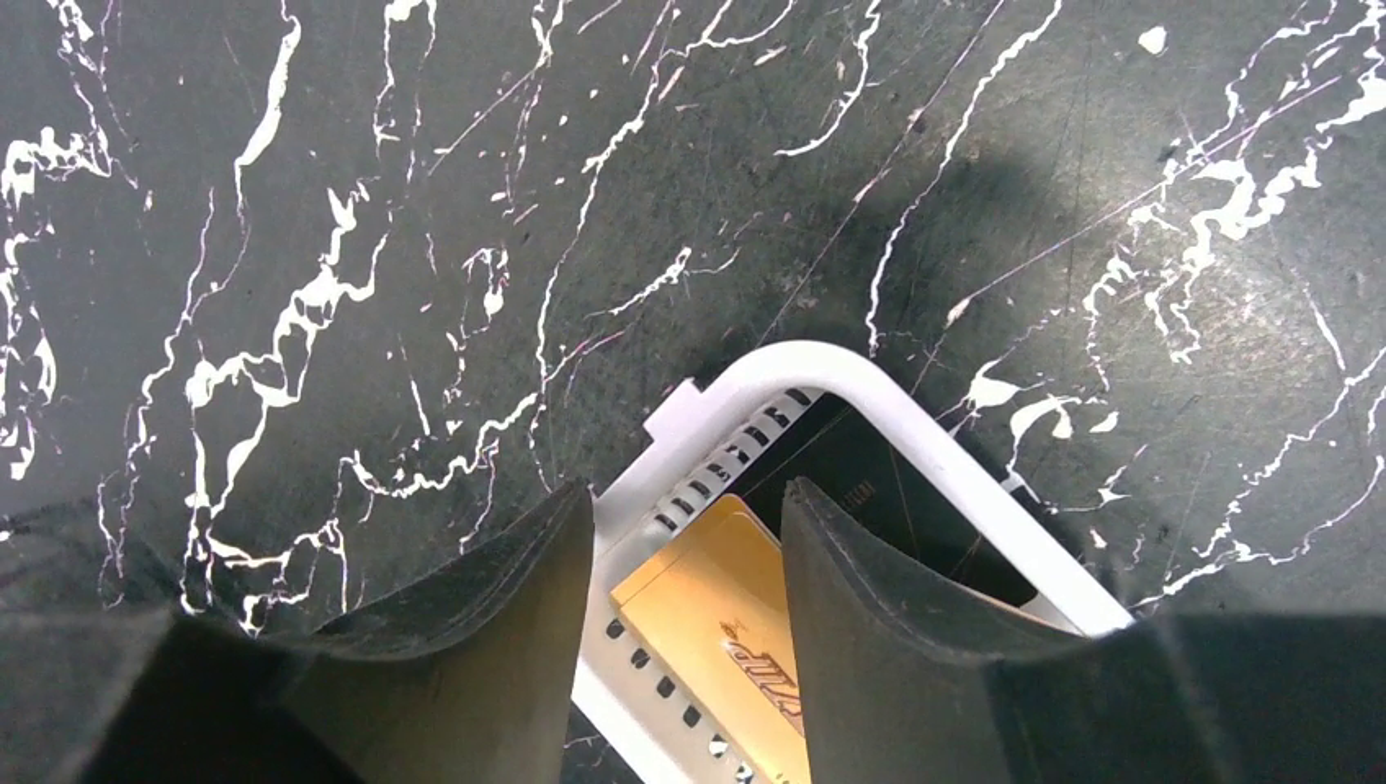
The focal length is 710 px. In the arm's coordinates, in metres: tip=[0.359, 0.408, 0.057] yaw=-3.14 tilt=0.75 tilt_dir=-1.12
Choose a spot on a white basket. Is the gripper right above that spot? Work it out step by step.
White basket: at (715, 425)
Where the gripper would land: (691, 484)
Offset right in the picture: about 0.008 m
Offset up in the picture: about 0.015 m
Picture right, in the arm's axes = (cos(yaw), sin(yaw)) = (cos(-3.14), sin(-3.14)) = (-1.000, -0.002)
Picture up, in the arm's axes = (-sin(yaw), cos(yaw)) = (0.002, -1.000)
Move = offset right * picture right + offset up * picture up = 0.008 * (-1.000, -0.002) + 0.015 * (0.002, -1.000) = (-0.008, -0.015) m
Goal = tip + move = (0.359, 0.408) + (-0.008, -0.015) = (0.351, 0.393) m
Distance to move = sqrt((-0.008)^2 + (-0.015)^2) = 0.017 m
Lined up (within 0.02 m)? 0.017 < 0.02, so yes
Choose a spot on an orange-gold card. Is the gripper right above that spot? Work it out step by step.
Orange-gold card: at (700, 600)
Where the gripper would land: (691, 484)
Offset right in the picture: about 0.000 m
Offset up in the picture: about -0.031 m
Picture right, in the arm's axes = (cos(yaw), sin(yaw)) = (cos(-3.14), sin(-3.14)) = (-1.000, -0.002)
Picture up, in the arm's axes = (-sin(yaw), cos(yaw)) = (0.002, -1.000)
Move = offset right * picture right + offset up * picture up = 0.000 * (-1.000, -0.002) + (-0.031) * (0.002, -1.000) = (0.000, 0.031) m
Goal = tip + move = (0.359, 0.408) + (0.000, 0.031) = (0.359, 0.439) m
Distance to move = sqrt(0.000^2 + 0.031^2) = 0.031 m
Lined up (within 0.02 m)? 0.031 >= 0.02, so no
